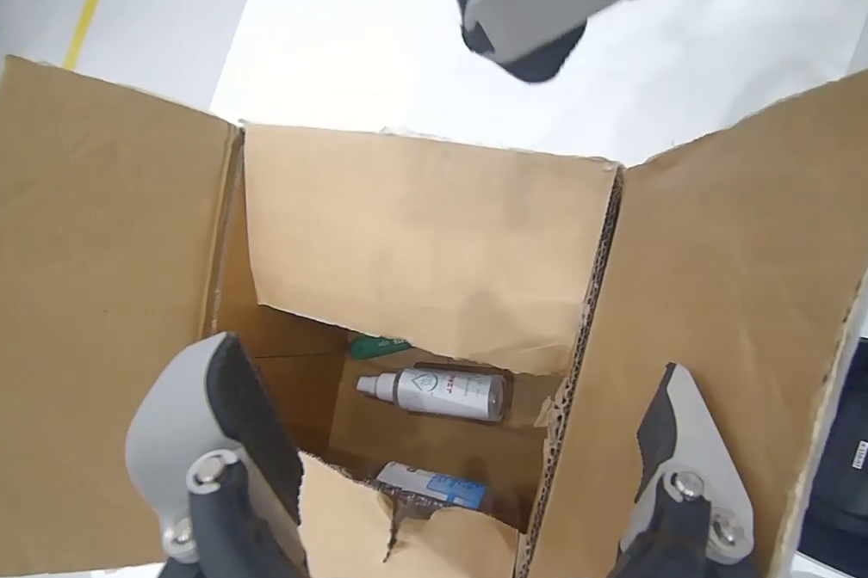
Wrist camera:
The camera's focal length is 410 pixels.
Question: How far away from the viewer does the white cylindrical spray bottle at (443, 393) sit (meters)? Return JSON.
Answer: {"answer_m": 0.349}

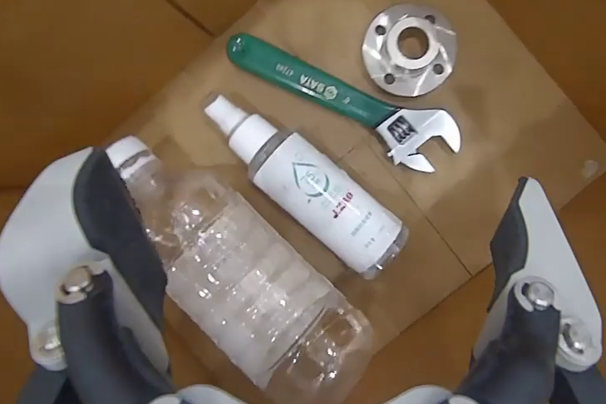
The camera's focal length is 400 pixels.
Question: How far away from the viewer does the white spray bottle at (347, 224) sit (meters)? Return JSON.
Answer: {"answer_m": 0.221}

